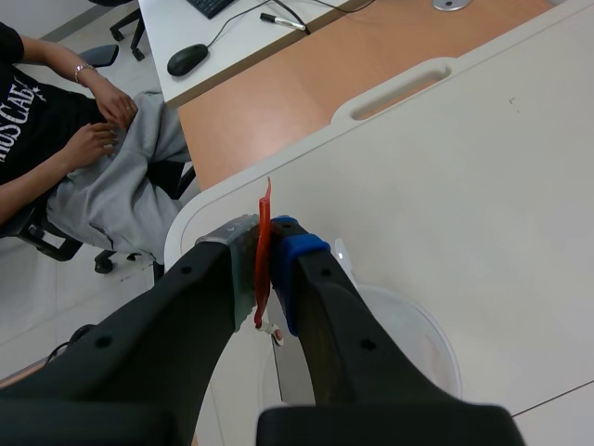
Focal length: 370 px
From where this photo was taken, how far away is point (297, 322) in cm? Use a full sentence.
The picture puts point (297, 322) at a depth of 10.5 cm.
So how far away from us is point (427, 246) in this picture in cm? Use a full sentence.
The depth of point (427, 246) is 27.5 cm.
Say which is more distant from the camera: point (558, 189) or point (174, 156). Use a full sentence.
From the camera's viewpoint, the farther of point (558, 189) and point (174, 156) is point (174, 156).
